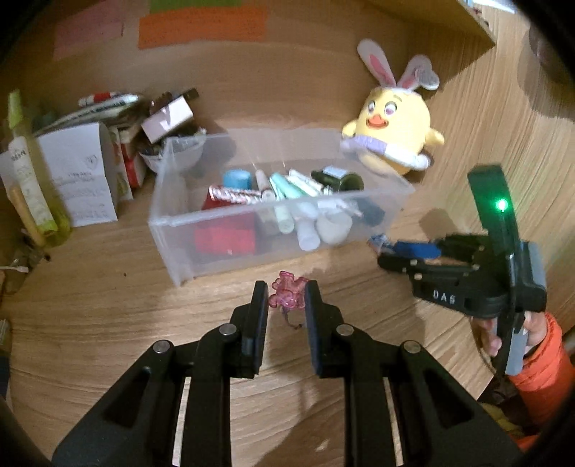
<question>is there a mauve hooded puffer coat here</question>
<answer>Nope.</answer>
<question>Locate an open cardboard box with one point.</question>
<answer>The camera can't see the open cardboard box from here.</answer>
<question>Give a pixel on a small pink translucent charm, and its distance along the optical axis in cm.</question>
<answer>(287, 293), 12.8 cm</answer>
